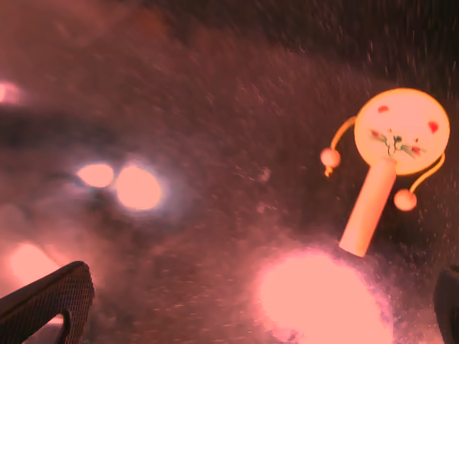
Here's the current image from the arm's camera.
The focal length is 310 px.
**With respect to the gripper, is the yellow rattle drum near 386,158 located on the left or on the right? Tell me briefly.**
Right, judging by the image.

